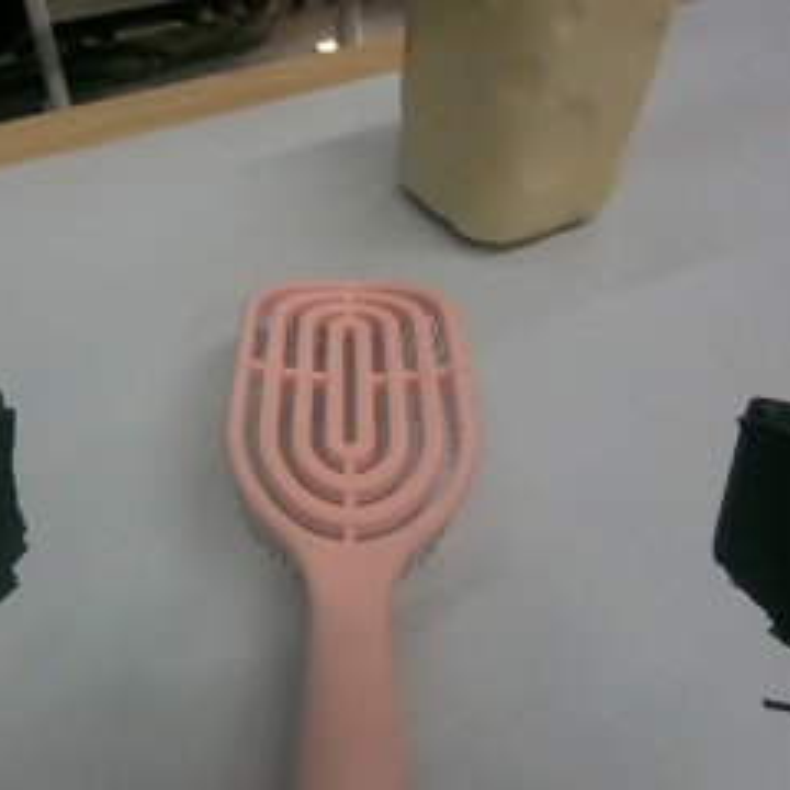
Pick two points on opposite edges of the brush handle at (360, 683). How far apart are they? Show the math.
True size ~ 2.2 cm
Edge pixels: (304, 683), (396, 683)
Size in the image = 396 - 304 = 92 px
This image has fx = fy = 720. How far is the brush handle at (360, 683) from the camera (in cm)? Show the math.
Distance = focal length * true size / size in the image = 720 * 2.2 / 92 = 17.2 cm
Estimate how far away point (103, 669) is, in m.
0.20
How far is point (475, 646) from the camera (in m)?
0.20
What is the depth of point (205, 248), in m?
0.33
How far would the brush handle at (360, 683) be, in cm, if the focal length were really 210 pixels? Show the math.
Distance = focal length * true size / size in the image = 210 * 2.2 / 92 = 5.0 cm
